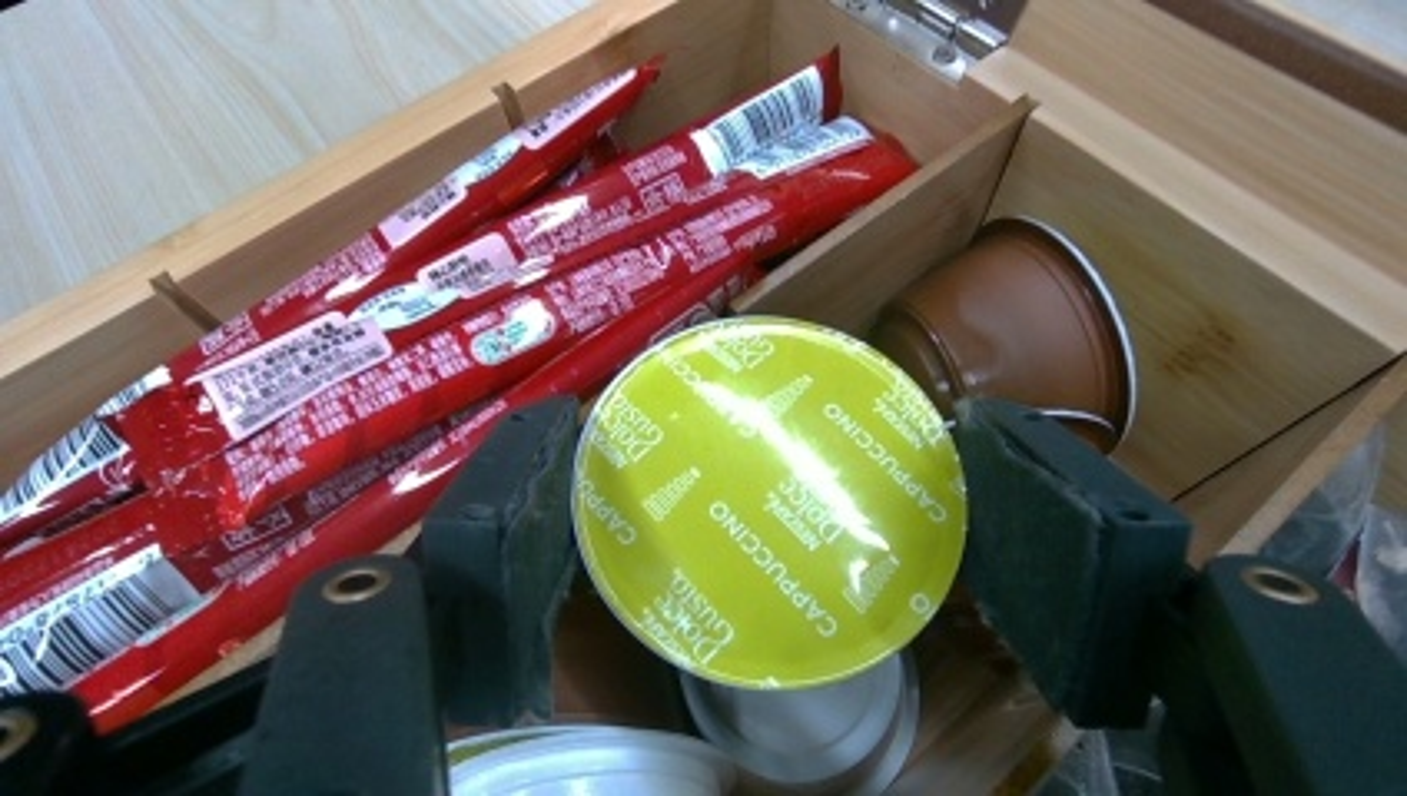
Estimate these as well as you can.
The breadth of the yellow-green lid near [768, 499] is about 4.5 centimeters.
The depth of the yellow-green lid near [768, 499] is 8.1 centimeters.
